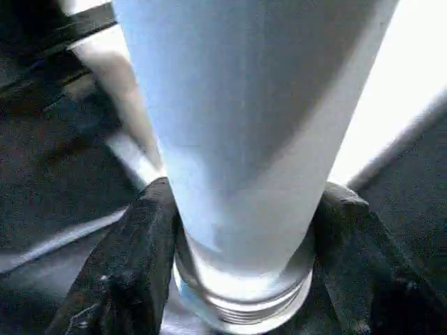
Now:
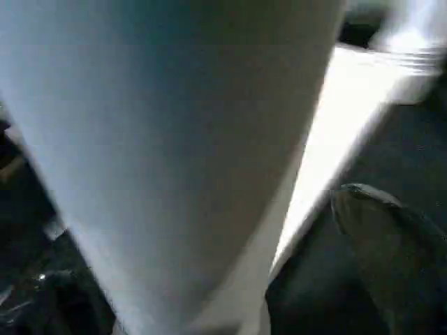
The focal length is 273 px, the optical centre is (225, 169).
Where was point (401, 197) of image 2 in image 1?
out of view
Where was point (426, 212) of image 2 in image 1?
out of view
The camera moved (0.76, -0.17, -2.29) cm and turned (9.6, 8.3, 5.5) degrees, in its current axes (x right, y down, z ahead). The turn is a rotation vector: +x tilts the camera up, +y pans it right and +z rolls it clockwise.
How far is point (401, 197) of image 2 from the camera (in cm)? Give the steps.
Match in image 1: out of view, so can't triangulate
Depth ≈ 22.9 cm
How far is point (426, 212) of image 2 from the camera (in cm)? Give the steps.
Match in image 1: out of view, so can't triangulate
Depth ≈ 21.8 cm
